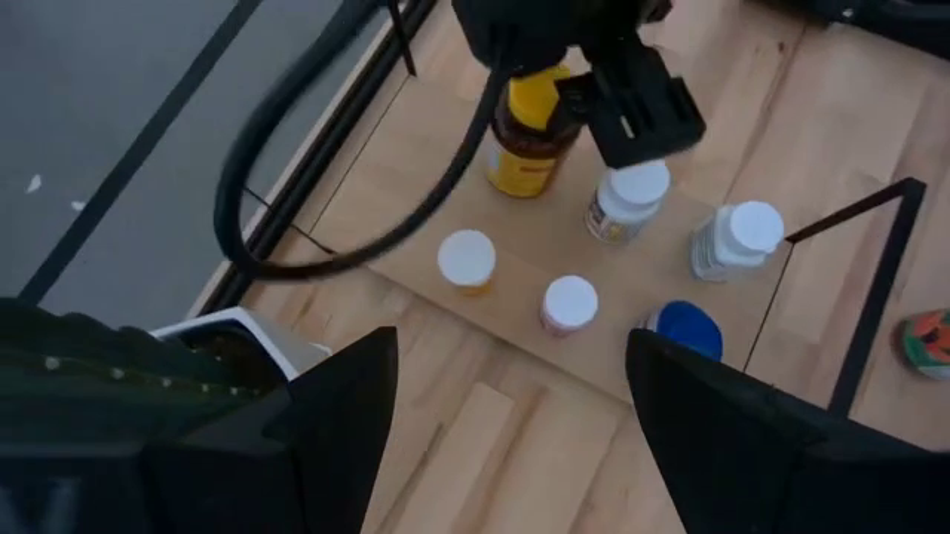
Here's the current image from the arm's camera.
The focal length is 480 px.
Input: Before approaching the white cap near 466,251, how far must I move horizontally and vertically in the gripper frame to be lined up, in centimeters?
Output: left by 2.0 cm; down by 5.8 cm
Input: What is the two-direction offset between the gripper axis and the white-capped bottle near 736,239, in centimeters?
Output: right by 17.8 cm; down by 4.2 cm
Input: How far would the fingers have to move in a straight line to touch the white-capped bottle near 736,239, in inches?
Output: 11.9 in
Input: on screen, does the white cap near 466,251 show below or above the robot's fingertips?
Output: above
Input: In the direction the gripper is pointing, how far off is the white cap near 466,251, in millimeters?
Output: 260 mm
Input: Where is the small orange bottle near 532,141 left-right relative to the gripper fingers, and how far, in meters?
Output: right by 0.027 m
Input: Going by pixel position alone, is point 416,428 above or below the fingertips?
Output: below
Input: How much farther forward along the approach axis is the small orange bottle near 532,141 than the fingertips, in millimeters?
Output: 259 mm
